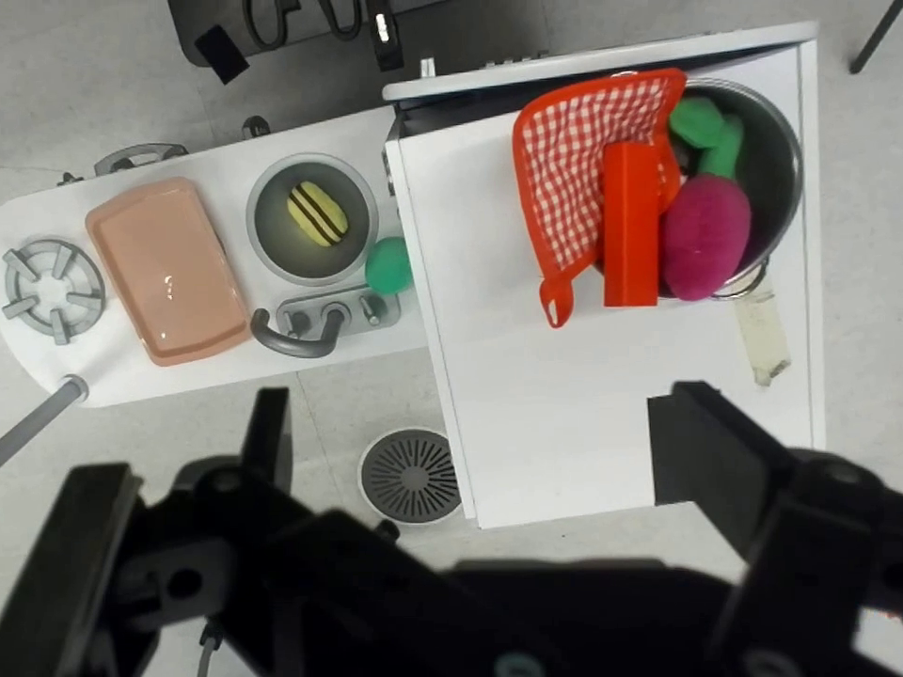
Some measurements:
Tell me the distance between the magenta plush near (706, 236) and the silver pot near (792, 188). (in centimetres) 5.5 centimetres.
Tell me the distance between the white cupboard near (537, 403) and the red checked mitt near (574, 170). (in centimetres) 18.0 centimetres.
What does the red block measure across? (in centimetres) 3.1 centimetres.
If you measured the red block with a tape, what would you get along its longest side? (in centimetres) 9.1 centimetres.
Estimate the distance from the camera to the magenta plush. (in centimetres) 37.4 centimetres.
